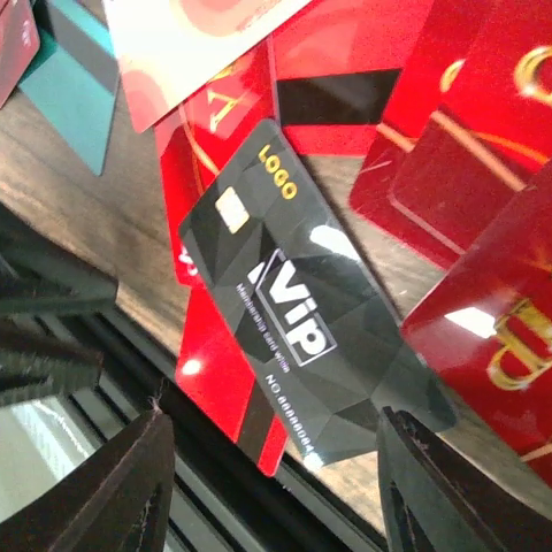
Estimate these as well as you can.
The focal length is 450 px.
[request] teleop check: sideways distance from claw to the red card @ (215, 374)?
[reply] left: 2 cm
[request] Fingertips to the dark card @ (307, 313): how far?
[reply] 3 cm
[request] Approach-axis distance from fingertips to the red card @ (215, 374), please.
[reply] 5 cm
